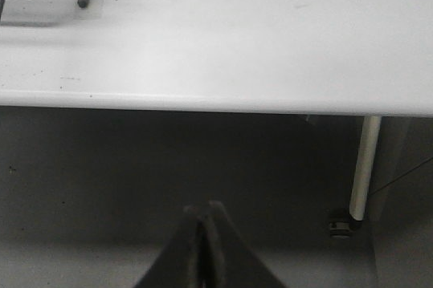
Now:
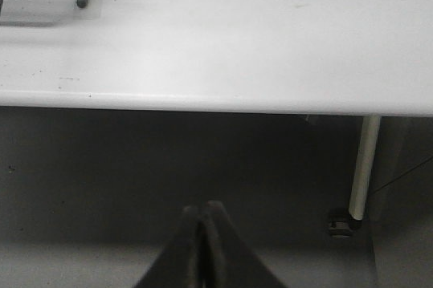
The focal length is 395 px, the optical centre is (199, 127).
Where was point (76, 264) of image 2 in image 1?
[77, 264]
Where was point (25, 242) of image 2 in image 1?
[25, 242]
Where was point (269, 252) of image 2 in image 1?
[269, 252]
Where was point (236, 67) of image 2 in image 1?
[237, 67]
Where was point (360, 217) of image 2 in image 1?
[360, 218]
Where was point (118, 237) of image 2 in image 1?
[118, 238]
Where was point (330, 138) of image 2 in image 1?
[330, 138]
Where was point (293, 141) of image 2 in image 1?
[293, 141]
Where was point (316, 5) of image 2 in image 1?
[316, 5]
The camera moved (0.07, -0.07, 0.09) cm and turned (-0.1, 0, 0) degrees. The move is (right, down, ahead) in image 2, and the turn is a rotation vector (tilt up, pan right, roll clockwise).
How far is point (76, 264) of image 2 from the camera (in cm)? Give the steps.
Match in image 1: (77, 264)
Lens distortion: small
With the camera's turn undone = (77, 264) rotated by (0.1, 0, 0) degrees = (77, 263)
Shift in x = 77 - 76 = 1 px, too small to triangulate
Depth by eye ~ 105.7 cm
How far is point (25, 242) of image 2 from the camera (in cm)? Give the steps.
Match in image 1: (25, 242)
Lens distortion: small
With the camera's turn undone = (25, 242) rotated by (0.1, 0, 0) degrees = (25, 241)
Shift in y = 241 - 242 = -1 px, too small to triangulate
Depth by eye ~ 107.7 cm
